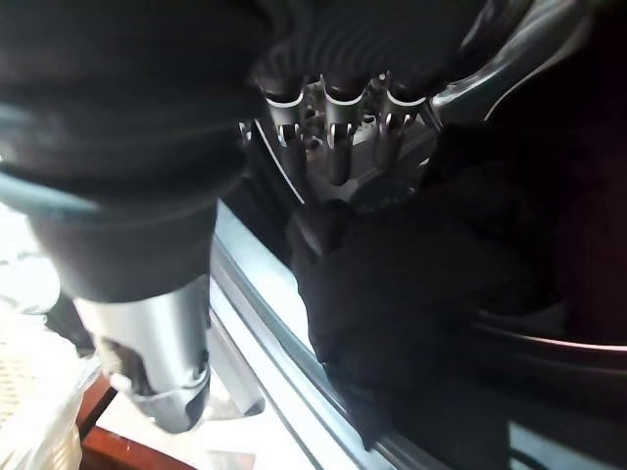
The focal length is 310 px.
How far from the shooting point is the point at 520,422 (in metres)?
0.140

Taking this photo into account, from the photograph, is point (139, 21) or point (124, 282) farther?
point (124, 282)

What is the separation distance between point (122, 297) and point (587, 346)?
0.582ft

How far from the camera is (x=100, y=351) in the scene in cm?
7.8

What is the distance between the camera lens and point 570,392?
0.134m

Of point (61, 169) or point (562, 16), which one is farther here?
point (562, 16)

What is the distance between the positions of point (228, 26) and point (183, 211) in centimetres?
3.2

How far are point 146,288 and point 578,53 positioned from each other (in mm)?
261

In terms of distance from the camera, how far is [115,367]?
78mm

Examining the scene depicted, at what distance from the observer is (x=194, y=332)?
8.2 centimetres

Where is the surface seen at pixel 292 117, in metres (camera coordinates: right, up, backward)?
(-0.003, 0.057, -0.134)

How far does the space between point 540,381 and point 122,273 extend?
0.574 feet

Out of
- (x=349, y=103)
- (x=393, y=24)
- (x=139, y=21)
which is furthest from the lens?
(x=349, y=103)

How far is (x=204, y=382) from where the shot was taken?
0.307 feet

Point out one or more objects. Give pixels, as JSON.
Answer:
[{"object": "dark garment", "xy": [422, 293]}]

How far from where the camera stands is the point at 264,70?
66mm

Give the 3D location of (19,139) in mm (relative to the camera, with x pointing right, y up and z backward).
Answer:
(-42, 16, -46)

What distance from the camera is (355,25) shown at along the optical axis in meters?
0.060
